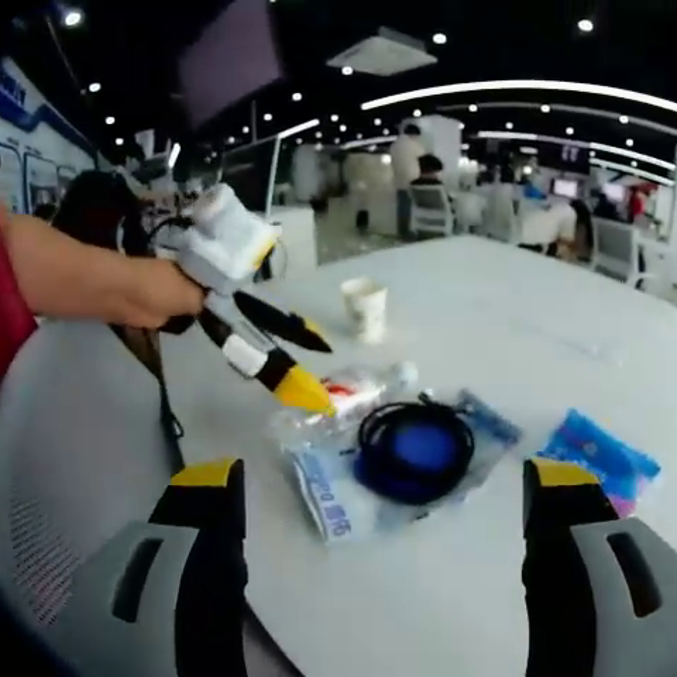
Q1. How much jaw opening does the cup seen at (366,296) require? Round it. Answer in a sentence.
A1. That'd be about 6 centimeters.

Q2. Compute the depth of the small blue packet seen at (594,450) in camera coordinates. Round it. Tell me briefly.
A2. About 24 centimeters from the camera.

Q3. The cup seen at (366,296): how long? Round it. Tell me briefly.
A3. 10 centimeters.

